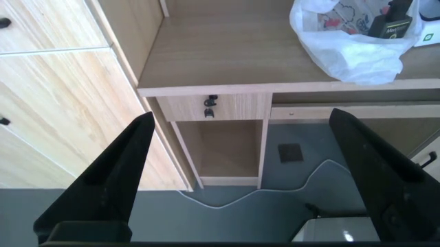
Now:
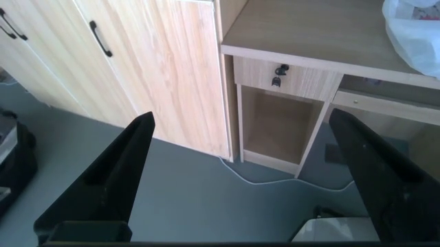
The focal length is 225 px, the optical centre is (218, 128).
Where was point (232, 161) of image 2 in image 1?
[191, 190]
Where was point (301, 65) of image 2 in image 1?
[229, 93]
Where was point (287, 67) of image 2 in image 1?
[215, 97]
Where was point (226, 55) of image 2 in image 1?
[148, 98]
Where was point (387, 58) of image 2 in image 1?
[307, 69]
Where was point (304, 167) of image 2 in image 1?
[264, 176]
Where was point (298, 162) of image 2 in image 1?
[256, 175]
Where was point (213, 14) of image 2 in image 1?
[116, 59]
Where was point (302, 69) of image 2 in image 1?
[231, 96]
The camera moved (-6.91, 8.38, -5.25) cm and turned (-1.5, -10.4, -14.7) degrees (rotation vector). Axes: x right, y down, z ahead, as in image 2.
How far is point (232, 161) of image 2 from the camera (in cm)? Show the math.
In image 1: (191, 190)
Lens distortion: small
With the camera's turn undone = (191, 190) rotated by (1.5, 10.4, 14.7) degrees = (218, 180)
Shift in y = 180 - 161 = 19 px
Pixels from centre = 180 - 128 = 52 px
Depth = (focal length * move down - pixels from centre * move ahead) / shift = (225 * 8.38 - 52 * (-5.25)) / 19 = (1885.5 - (-273)) / 19 = 2158.5 / 19 = 113.6 cm
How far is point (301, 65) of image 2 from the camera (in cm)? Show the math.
In image 1: (229, 93)
Lens distortion: small
With the camera's turn undone = (229, 93) rotated by (1.5, 10.4, 14.7) degrees = (280, 95)
Shift in y = 95 - 65 = 30 px
Pixels from centre = 95 - 128 = -33 px
Depth = (focal length * move down - pixels from centre * move ahead) / shift = (225 * 8.38 - (-33) * (-5.25)) / 30 = (1885.5 - 173.25) / 30 = 1712.25 / 30 = 57.1 cm
